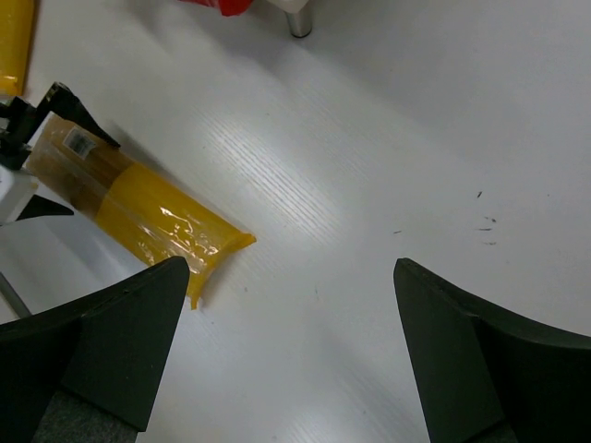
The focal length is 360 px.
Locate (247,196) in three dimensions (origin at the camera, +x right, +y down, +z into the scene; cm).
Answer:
(-5.9, -2.4, 38.1)

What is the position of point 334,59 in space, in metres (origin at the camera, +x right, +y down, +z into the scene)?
(0.034, -0.173, 0.391)

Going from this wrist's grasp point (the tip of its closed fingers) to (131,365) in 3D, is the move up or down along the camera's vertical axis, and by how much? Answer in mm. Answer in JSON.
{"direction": "down", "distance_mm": 23}

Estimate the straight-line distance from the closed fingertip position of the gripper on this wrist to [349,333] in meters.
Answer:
0.221

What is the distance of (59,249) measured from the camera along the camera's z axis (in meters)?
0.406

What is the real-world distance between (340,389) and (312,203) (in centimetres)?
18.1

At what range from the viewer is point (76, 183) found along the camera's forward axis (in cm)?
38.6

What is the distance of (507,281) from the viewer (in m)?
0.331

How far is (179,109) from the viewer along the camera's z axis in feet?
1.347

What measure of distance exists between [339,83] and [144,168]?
0.228 metres

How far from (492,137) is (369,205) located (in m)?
0.137

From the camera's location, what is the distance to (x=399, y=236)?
1.153 feet

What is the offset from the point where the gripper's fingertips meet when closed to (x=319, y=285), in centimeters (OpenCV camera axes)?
(2.1, 4.6, 20.7)

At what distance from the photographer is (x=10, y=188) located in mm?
239

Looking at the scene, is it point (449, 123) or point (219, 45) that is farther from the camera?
point (219, 45)

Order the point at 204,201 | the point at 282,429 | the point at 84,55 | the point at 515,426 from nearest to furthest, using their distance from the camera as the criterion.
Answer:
1. the point at 515,426
2. the point at 282,429
3. the point at 204,201
4. the point at 84,55

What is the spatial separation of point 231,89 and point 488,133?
10.78 inches

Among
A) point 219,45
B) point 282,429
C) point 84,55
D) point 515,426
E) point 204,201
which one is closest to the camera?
point 515,426

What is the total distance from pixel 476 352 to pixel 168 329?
0.335ft

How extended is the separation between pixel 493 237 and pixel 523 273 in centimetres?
4.1

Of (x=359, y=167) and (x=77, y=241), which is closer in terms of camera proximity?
(x=359, y=167)

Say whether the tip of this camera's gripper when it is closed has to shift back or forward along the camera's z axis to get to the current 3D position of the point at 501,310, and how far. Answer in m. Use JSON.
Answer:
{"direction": "back", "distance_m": 0.058}

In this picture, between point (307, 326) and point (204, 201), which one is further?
point (204, 201)

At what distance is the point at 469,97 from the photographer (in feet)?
1.189

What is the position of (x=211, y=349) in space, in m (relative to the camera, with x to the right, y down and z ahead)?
(-0.092, 0.131, 0.362)

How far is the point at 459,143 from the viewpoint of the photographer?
35.7 centimetres

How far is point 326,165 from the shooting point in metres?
0.374
